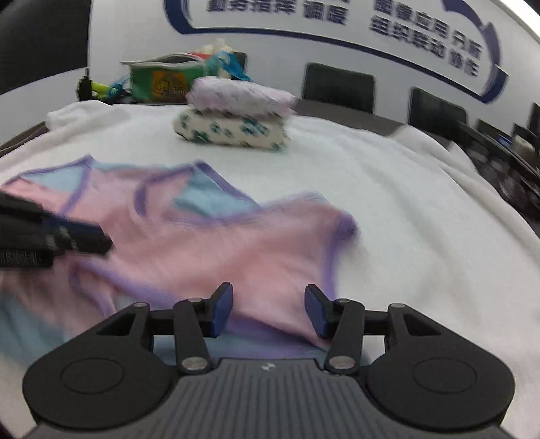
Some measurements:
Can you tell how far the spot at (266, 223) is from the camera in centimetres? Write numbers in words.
twenty-one centimetres
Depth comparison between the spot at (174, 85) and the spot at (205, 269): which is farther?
the spot at (174, 85)
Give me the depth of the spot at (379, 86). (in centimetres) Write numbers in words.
two hundred eleven centimetres
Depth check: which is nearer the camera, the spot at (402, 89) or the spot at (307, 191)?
the spot at (307, 191)
